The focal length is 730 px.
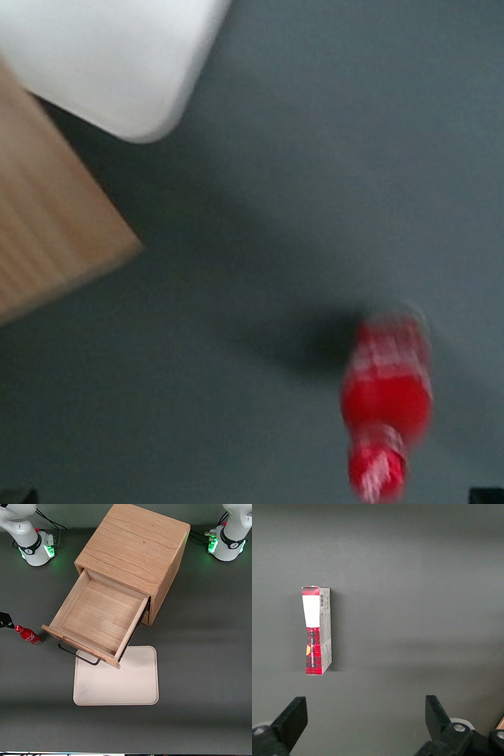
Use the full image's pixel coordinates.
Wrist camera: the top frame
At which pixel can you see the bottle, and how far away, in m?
[384,408], 0.381 m

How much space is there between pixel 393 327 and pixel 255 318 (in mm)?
109

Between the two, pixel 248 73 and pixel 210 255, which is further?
pixel 210 255

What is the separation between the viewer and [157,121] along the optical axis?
1.715 ft

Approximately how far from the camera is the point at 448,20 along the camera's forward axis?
18.27 inches

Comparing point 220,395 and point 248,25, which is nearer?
point 248,25

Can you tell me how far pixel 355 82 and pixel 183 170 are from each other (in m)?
0.138

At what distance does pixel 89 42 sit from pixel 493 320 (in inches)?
13.62

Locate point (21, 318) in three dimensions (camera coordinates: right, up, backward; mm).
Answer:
(-183, -53, -592)

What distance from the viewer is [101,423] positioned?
60.0 cm

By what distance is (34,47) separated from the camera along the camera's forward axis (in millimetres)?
530

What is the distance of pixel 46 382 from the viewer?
1.976ft

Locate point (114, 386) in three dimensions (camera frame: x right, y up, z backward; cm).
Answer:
(-10.9, -10.7, -58.9)

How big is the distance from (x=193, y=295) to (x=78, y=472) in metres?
0.195

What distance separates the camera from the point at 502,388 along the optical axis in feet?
1.691

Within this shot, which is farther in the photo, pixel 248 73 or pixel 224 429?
pixel 224 429

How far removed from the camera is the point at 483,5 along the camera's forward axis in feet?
1.498

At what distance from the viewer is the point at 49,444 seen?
2.024ft
